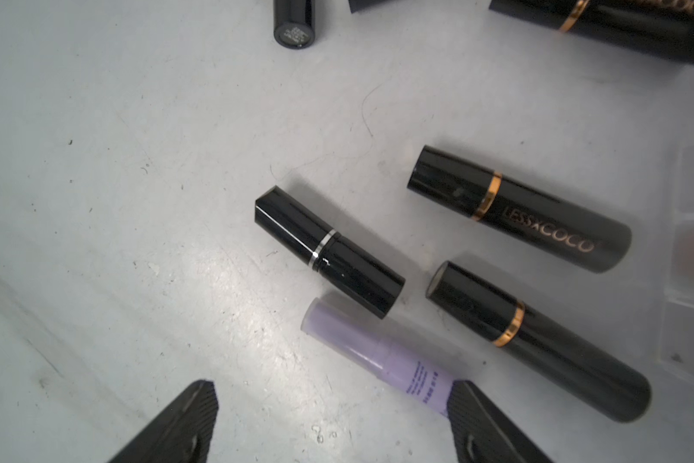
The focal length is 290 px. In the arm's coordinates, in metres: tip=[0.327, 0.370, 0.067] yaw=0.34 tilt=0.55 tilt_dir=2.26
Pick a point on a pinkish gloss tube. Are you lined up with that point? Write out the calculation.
Pinkish gloss tube: at (399, 366)
Where the gripper would land: (348, 356)
Offset right in the image ≈ 0.022 m
Offset up in the image ≈ -0.001 m
Image right, in the arm's axes = (cos(yaw), sin(yaw)) = (cos(0.34), sin(0.34)) = (0.943, 0.333)
Image up, in the arm's axes = (-sin(yaw), cos(yaw)) = (-0.333, 0.943)
Move = offset right × image right + offset up × image up = 0.022 × (0.943, 0.333) + (-0.001) × (-0.333, 0.943) = (0.021, 0.006) m
Goal = tip + move = (0.327, 0.370) + (0.021, 0.006) = (0.348, 0.376) m
Length of the move = √(0.021² + 0.006²) = 0.022 m
Lined up (within 0.02 m)? 0.022 ≥ 0.02, so no
